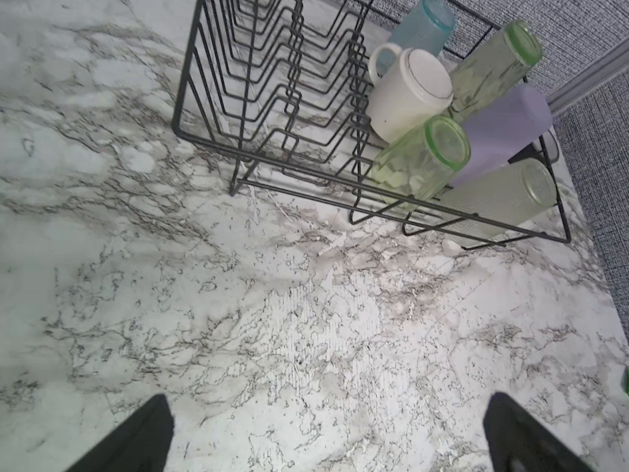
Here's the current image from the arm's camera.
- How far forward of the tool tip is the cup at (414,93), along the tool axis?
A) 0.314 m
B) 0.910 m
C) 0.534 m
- A
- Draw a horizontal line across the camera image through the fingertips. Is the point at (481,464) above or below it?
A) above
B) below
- B
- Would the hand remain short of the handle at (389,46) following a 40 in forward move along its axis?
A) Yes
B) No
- B
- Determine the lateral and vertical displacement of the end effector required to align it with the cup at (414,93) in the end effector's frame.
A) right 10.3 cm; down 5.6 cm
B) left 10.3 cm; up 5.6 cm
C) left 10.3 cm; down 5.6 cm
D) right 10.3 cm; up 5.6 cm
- D
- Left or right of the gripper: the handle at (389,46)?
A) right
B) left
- A
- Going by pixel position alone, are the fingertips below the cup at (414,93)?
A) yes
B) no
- A
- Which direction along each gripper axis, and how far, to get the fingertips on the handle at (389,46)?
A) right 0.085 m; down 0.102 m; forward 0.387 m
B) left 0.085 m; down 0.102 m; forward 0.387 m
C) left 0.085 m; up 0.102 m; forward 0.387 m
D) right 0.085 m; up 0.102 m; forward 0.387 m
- D
